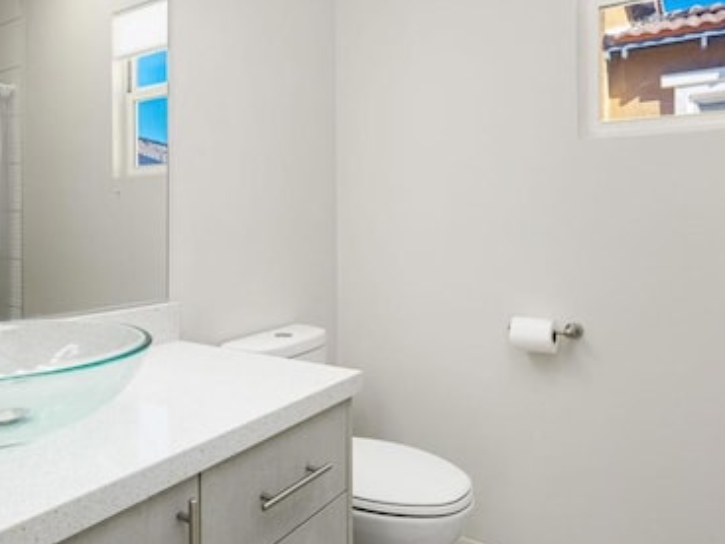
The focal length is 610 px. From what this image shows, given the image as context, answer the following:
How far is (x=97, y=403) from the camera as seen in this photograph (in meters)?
0.88

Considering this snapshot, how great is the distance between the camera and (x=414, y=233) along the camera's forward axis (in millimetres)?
2104

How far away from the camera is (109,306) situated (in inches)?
57.1

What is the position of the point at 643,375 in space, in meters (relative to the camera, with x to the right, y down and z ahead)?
(0.77, 0.28, 1.77)

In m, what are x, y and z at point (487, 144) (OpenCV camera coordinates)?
(0.39, -0.40, 1.94)

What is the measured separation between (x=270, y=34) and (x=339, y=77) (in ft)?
1.29

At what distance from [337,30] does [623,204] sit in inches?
46.1

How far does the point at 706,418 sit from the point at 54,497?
1.61 m

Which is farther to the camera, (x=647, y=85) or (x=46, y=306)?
(x=647, y=85)

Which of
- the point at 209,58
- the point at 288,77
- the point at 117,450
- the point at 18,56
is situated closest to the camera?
the point at 117,450

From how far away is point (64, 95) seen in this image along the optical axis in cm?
134

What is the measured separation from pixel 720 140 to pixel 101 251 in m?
1.57

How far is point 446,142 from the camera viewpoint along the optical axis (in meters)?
2.01

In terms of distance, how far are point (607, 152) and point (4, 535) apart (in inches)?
65.4

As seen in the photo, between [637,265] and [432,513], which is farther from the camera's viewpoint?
[637,265]

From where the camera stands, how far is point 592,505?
1.87m

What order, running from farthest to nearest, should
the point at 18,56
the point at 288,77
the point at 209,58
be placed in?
the point at 288,77 → the point at 209,58 → the point at 18,56

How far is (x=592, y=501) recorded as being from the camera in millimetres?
1873

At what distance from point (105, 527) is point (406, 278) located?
149 centimetres

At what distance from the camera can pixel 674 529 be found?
176 cm

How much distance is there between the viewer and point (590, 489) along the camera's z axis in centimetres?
187

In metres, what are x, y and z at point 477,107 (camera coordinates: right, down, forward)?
(0.36, -0.52, 1.94)

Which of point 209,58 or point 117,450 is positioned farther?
point 209,58
